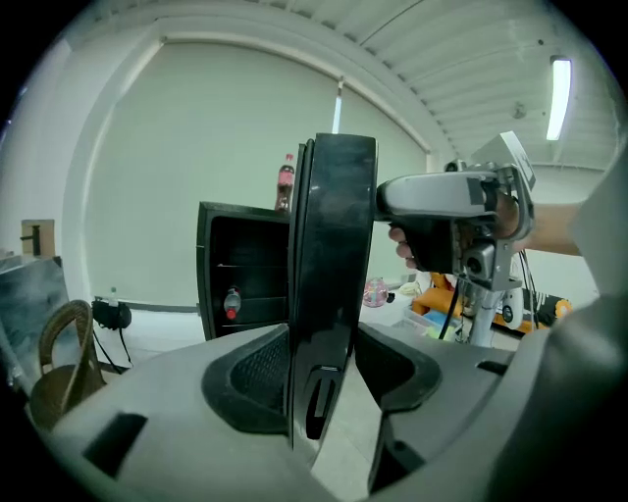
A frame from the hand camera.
camera range to the spot at pixel (384, 352) (centimetres):
6.4
measured distance the spot at pixel (376, 284) to the spot at pixel (384, 352) (centimetres):
138.6
lens-to-spot at pixel (235, 146) distance (centimetres):
75.7
farther item, the spot at pixel (385, 341) vs the spot at pixel (306, 374):
spot at pixel (306, 374)
farthest of the spot at pixel (332, 207) and the spot at pixel (214, 158):
spot at pixel (214, 158)
camera range to the spot at pixel (376, 284) (centimetres):
132.6
